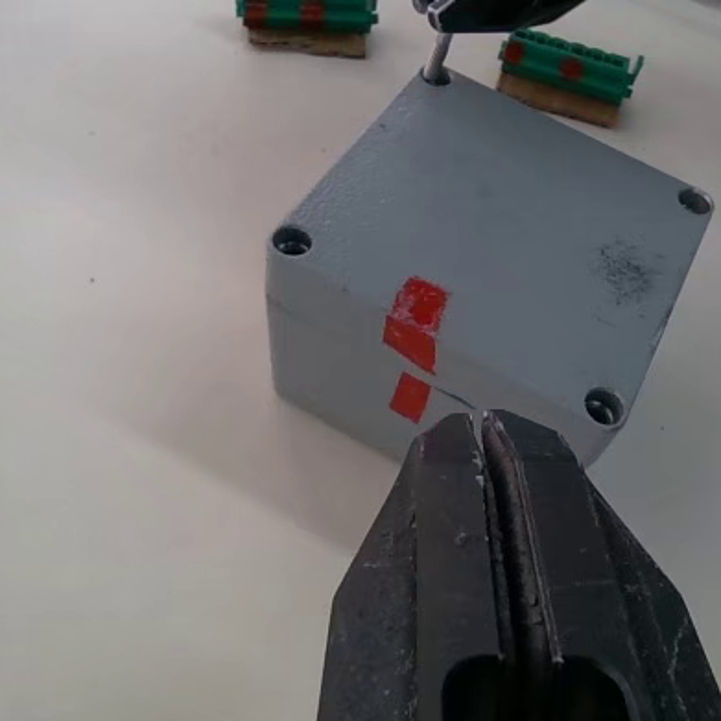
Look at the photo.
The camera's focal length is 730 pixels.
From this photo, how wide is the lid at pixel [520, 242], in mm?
roughly 76 millimetres
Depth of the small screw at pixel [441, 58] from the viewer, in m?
roughly 0.171 metres
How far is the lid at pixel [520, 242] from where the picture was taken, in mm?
roughly 152 millimetres
